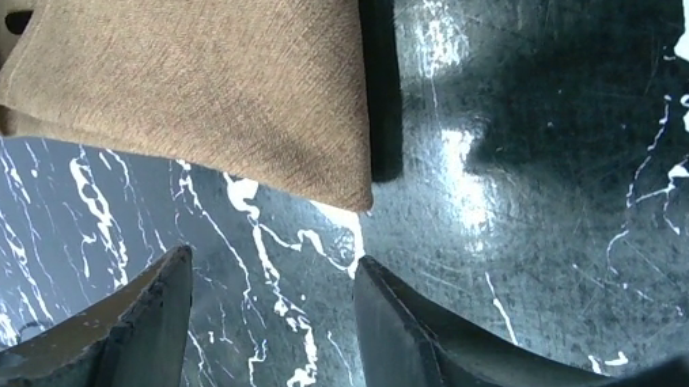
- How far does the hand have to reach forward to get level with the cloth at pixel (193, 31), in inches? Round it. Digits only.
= 3
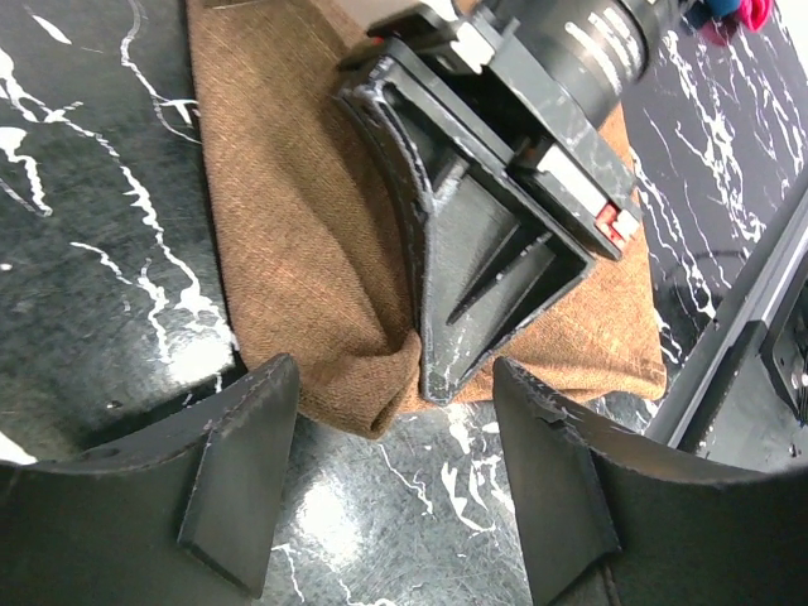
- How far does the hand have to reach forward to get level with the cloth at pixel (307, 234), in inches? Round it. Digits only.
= 2
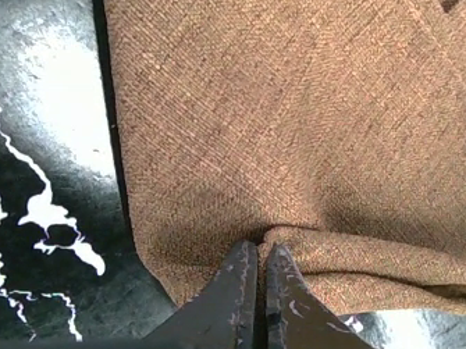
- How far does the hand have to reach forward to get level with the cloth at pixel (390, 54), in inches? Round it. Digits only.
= 2
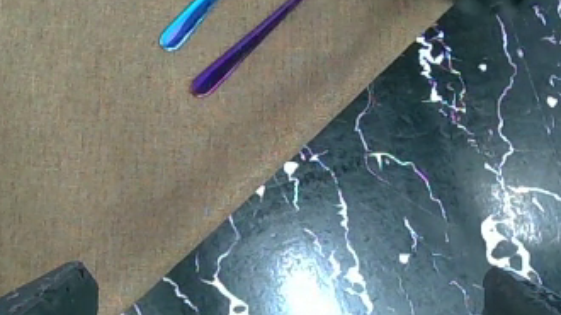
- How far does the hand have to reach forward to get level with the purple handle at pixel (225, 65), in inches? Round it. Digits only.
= 8
